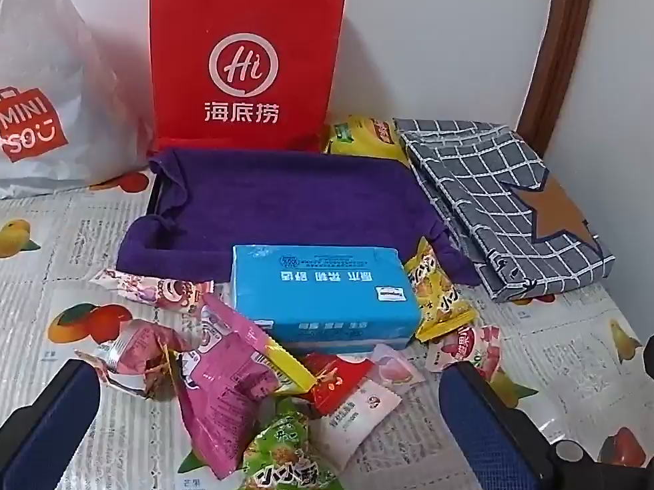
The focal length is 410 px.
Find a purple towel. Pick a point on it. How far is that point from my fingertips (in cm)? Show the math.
Where the fingertips would meet: at (268, 353), depth: about 13.1 cm
Purple towel: at (219, 201), depth: about 50.1 cm
Forward = object depth - fingertip depth = 50.1 - 13.1 = 37.0 cm
Right of the fingertips: about -6.1 cm
Down from the fingertips: about -9.1 cm
Total distance = sqrt(forward^2 + right^2 + down^2) = sqrt(37.0^2 + (-6.1)^2 + (-9.1)^2) = 38.6 cm
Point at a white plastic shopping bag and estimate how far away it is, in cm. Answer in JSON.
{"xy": [27, 95], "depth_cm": 38.8}
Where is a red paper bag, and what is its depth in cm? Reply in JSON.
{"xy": [241, 41], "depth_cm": 44.1}
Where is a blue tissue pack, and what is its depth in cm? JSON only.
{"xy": [319, 300], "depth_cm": 32.1}
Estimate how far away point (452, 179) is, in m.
0.493
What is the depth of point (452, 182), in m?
0.487
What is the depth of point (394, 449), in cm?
27.9
